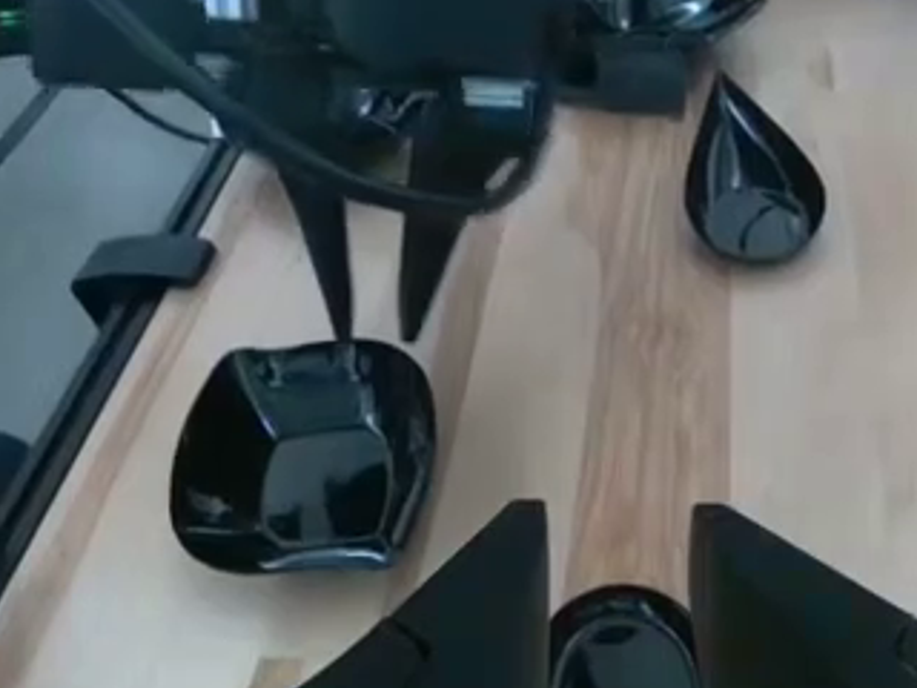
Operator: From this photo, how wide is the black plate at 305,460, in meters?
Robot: 0.084
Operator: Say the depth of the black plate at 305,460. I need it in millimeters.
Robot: 310
